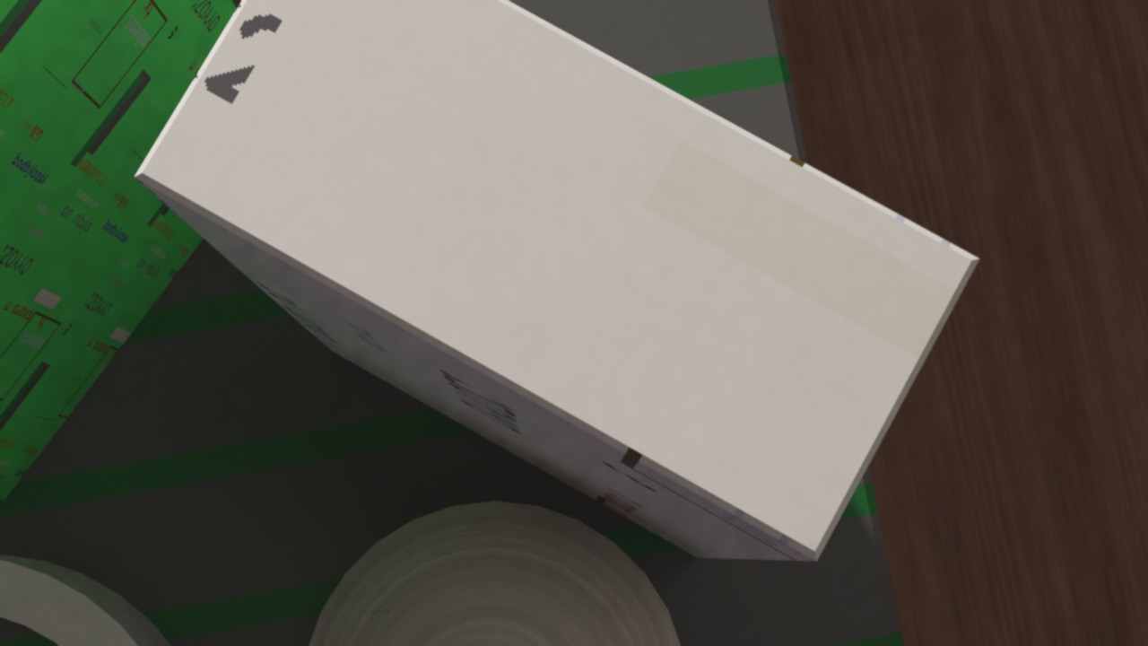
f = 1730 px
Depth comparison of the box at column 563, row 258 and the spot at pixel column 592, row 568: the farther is the spot at pixel column 592, row 568.
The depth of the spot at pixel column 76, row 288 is 31.7 cm.
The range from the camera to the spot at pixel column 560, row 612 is 29.3 cm.
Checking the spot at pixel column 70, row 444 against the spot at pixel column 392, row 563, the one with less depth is the spot at pixel column 392, row 563.
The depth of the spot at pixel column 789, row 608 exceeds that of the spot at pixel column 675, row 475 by 16.7 cm.
